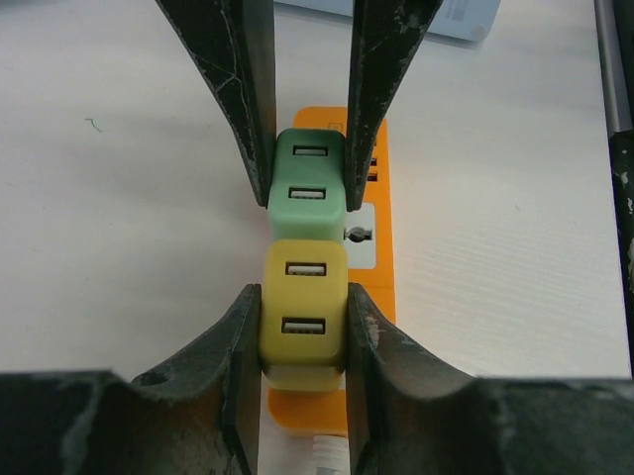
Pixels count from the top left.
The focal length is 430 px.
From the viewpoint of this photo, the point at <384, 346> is 0.090 metres away.
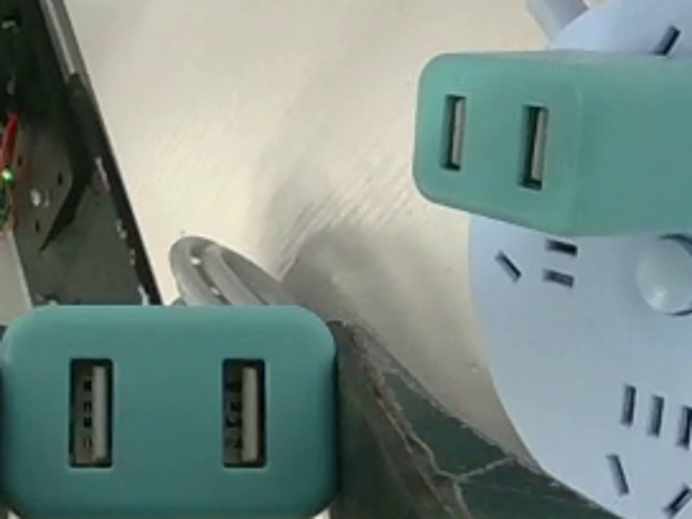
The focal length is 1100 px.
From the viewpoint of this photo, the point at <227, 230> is 0.398 metres away.
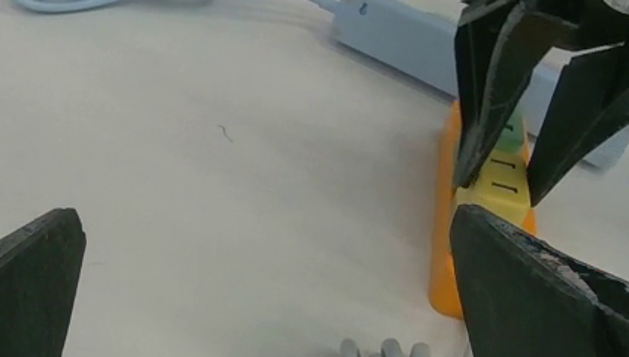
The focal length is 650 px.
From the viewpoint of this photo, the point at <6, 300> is 0.105 metres away.
